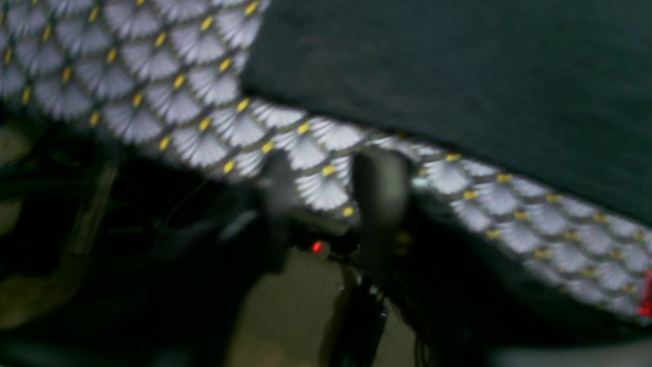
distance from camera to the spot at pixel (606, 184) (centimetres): 20
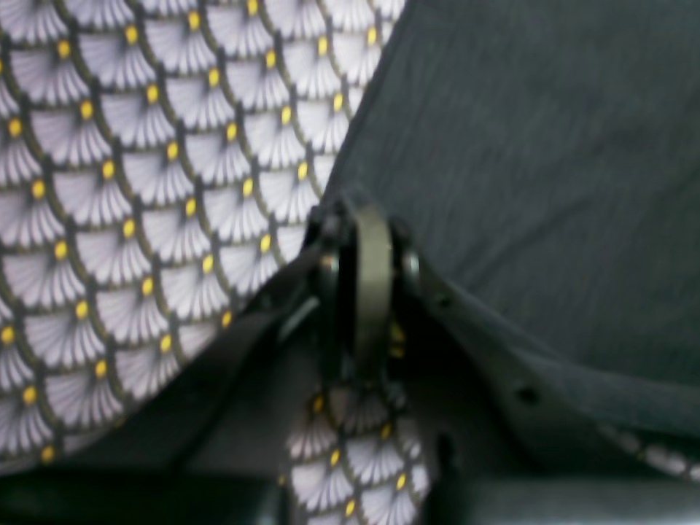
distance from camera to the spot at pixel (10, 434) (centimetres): 17
